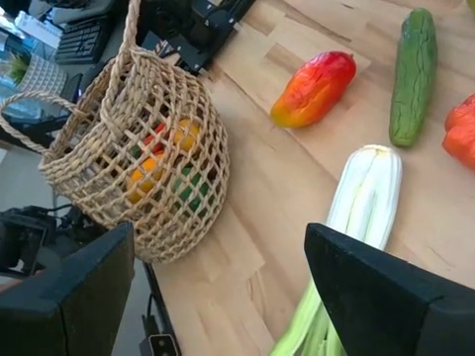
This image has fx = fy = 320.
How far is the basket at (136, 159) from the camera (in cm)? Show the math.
True size: about 23.9 cm
Edge pixels: (68, 197), (205, 90)
Size in the image = sqrt((205 - 68)^2 + (197 - 90)^2) = 174 px
Depth = focal length * true size / size in the image = 320 * 23.9 / 174 = 44.0 cm
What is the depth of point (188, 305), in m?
0.491
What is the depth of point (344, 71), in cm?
39.2
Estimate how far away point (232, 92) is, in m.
0.580
